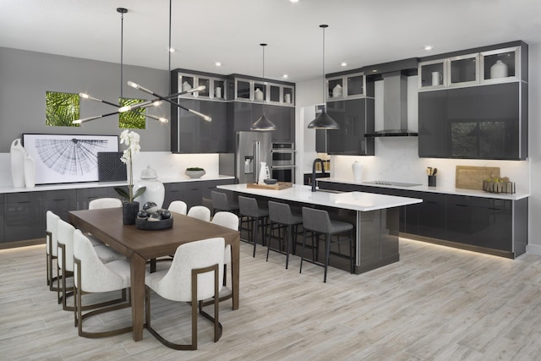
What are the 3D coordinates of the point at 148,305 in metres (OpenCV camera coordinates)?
(-1.05, 1.08, 3.54)

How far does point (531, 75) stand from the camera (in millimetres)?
6039

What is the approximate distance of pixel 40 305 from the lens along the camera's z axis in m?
4.04

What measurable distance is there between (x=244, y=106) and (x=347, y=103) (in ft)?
7.22

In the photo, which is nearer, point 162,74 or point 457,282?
point 457,282

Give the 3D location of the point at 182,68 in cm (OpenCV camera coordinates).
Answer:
(-171, -218, 796)

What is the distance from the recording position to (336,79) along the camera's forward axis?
840 centimetres

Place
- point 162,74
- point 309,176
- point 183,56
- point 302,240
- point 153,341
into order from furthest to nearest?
point 309,176
point 162,74
point 183,56
point 302,240
point 153,341

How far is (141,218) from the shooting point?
3.91 metres

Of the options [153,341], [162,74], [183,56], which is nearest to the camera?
[153,341]

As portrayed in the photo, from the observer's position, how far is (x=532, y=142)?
20.0ft

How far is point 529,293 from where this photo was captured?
4.42 metres

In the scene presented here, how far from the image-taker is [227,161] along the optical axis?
8922mm

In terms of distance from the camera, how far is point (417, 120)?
292 inches

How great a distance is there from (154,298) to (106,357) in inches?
48.6

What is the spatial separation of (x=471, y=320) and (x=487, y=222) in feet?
8.84

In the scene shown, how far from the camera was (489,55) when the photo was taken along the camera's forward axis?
6.20 metres

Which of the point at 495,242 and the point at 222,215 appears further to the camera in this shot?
the point at 495,242

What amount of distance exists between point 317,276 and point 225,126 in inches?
190

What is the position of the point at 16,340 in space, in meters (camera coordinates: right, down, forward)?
(-2.04, 1.28, 3.30)

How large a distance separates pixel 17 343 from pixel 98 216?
1647mm

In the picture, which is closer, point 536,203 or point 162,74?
point 536,203

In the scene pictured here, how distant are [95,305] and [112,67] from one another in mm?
4973
